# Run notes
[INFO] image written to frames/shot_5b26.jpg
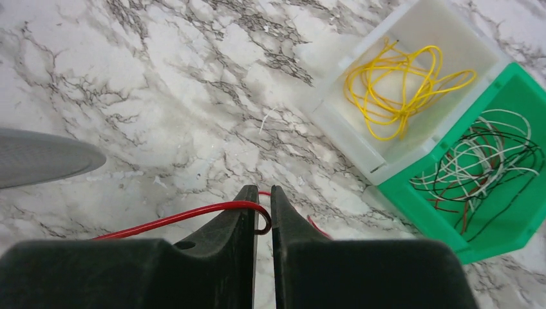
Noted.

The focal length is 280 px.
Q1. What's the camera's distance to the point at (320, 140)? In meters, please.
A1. roughly 0.331 m

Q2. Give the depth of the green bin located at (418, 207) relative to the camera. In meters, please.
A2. roughly 0.286 m

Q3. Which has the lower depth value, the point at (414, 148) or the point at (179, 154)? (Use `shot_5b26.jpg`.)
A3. the point at (414, 148)

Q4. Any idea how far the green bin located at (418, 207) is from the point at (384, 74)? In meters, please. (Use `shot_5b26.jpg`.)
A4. roughly 0.166 m

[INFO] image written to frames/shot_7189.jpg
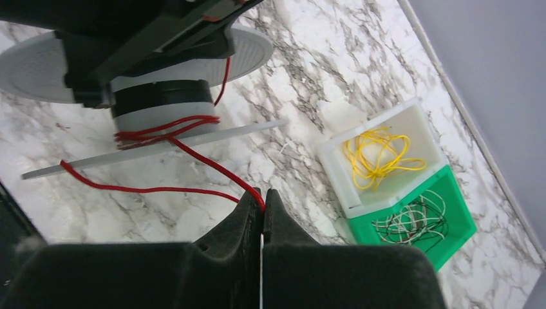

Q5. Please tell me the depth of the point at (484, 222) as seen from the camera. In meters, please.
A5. roughly 0.576 m

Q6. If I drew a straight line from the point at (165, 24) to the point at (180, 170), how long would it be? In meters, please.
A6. roughly 0.311 m

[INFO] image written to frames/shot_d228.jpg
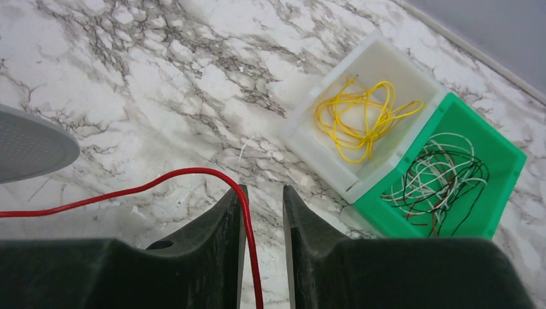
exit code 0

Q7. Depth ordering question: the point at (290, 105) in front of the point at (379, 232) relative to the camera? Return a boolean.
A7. false

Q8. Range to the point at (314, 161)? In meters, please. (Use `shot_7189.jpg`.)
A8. roughly 0.442 m

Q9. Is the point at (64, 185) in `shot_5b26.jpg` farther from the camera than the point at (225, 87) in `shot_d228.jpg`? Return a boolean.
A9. false

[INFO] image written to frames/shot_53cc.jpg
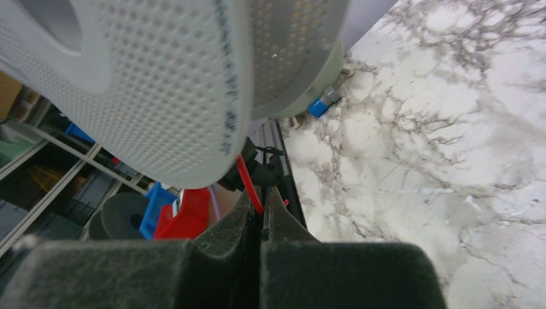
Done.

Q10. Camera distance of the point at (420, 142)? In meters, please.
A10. roughly 0.332 m

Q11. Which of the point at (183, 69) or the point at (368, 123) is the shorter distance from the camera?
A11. the point at (183, 69)

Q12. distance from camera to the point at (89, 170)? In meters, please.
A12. roughly 2.357 m

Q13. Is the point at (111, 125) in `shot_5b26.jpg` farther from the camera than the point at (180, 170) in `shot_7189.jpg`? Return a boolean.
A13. false

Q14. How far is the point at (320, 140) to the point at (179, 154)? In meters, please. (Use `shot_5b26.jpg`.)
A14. roughly 0.163 m

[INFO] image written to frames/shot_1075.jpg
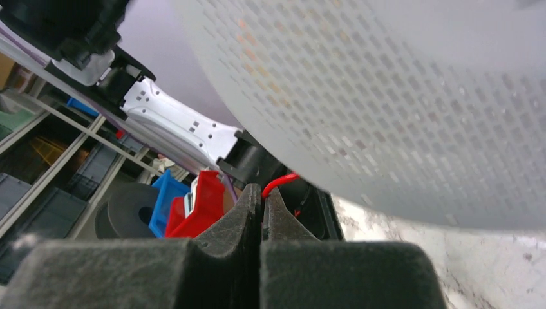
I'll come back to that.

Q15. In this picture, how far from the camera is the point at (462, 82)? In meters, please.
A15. roughly 0.075 m

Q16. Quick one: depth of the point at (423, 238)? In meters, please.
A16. roughly 0.288 m

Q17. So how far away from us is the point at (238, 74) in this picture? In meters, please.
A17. roughly 0.085 m

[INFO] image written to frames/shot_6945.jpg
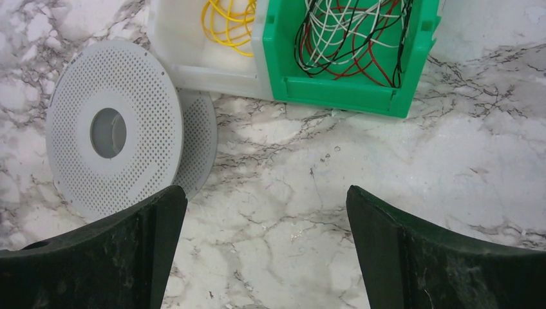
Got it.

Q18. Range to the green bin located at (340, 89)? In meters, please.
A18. roughly 0.234 m

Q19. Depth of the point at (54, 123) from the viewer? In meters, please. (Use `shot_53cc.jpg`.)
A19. roughly 2.252 m

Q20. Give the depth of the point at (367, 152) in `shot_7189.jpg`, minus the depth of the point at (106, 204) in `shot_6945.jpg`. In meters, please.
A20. 0.179 m

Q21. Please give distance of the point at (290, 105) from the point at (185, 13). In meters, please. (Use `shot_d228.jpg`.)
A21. roughly 0.203 m

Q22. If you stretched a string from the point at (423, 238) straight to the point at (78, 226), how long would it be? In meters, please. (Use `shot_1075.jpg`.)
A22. roughly 2.179 m

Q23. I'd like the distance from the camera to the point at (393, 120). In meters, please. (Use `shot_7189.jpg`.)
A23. roughly 0.464 m

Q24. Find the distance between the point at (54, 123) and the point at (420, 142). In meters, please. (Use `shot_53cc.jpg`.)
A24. roughly 2.763 m

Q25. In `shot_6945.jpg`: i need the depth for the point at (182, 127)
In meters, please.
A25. roughly 0.266 m

